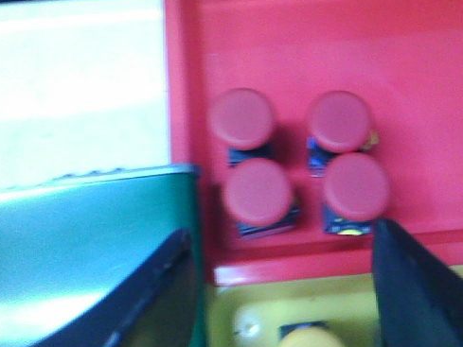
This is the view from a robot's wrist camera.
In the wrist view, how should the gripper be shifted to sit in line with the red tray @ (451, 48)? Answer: Needs 0.13 m right and 0.00 m up to point at the red tray @ (451, 48).
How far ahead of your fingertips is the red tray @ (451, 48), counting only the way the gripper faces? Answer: Looks like 0.27 m.
